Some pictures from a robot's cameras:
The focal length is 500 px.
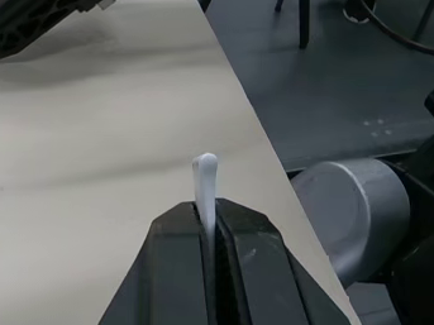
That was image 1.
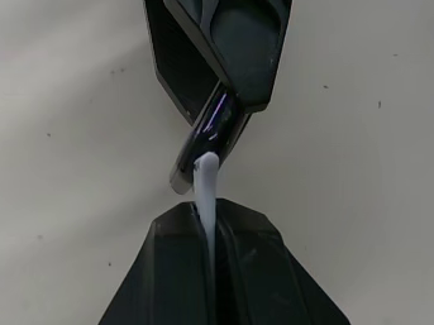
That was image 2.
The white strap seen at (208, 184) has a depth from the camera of 9.0 centimeters.
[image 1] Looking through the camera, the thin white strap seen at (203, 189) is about 9.2 centimeters away.
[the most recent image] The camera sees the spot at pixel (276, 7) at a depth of 9.8 centimeters.
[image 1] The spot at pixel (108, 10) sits 32.2 centimeters from the camera.
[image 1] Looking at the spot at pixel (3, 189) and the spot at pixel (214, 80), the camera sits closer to the spot at pixel (3, 189).
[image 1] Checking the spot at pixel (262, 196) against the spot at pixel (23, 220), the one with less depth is the spot at pixel (23, 220).
